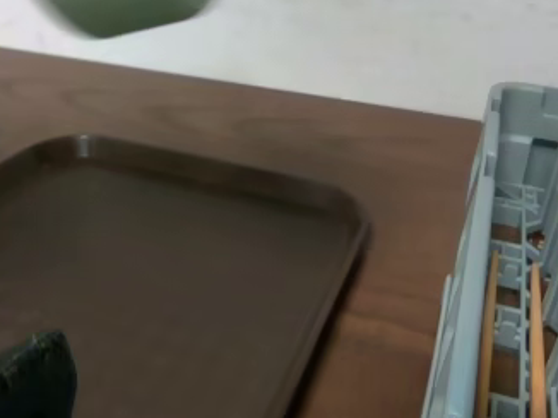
Operator: Should the TCP slide left or right to align with the brown serving tray near (175, 254)?
[A] right [B] left
Robot: B
Operator: How far forward must the end effector still travel before its fingertips come level with the brown serving tray near (175, 254)?
[A] 14 inches [B] 10 inches [C] 21 inches
Robot: B
